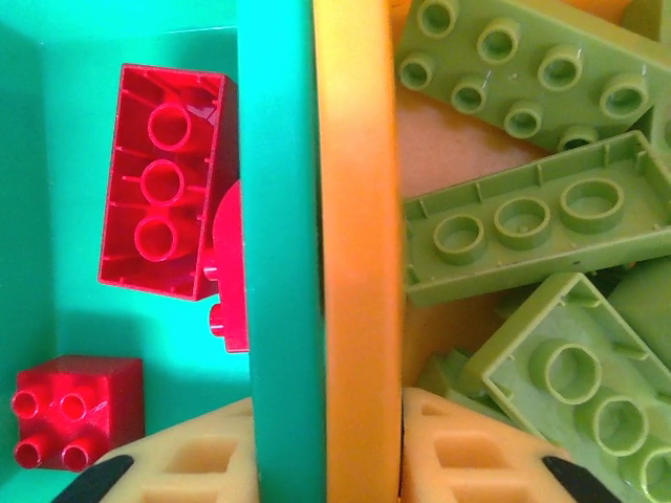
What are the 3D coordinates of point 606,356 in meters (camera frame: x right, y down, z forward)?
(0.061, 0.023, 0.091)

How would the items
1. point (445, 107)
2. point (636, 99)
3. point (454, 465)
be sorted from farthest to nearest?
point (445, 107)
point (636, 99)
point (454, 465)

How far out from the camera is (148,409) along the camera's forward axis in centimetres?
14.3

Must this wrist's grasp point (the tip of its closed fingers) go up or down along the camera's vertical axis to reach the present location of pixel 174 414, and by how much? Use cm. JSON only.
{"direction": "down", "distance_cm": 2.0}

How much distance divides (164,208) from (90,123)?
0.177 feet

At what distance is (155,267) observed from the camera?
0.412 feet

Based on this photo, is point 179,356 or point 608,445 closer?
point 608,445

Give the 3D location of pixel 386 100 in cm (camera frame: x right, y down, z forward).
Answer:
(0.7, -2.1, 5.5)

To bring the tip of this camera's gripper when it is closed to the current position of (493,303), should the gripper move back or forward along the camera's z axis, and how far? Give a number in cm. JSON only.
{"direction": "forward", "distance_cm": 3.0}

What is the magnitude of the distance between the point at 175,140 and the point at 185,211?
0.82 inches

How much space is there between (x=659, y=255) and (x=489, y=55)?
0.061m

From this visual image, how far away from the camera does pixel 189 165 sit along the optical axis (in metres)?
0.120

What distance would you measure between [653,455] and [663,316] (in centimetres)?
2.9

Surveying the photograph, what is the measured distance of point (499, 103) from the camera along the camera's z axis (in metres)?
0.113

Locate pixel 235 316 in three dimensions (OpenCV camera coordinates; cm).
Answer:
(-2.6, 1.6, 10.5)

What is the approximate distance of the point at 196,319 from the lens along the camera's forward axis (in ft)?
0.459

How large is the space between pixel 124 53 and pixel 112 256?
0.073 m

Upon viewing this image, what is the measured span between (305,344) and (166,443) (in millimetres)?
31

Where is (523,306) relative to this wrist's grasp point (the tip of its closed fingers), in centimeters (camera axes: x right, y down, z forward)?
(4.3, -2.4, 0.2)

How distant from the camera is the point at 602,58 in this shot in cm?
9.6

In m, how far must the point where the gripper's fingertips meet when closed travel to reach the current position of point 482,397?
0.033

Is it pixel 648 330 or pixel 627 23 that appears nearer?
pixel 648 330

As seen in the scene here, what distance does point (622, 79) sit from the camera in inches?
3.77

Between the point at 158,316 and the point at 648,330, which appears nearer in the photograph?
the point at 648,330

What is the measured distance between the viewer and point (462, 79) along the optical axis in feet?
0.362

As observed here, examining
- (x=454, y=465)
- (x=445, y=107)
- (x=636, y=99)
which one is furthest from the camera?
(x=445, y=107)

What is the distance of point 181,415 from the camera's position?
0.464ft
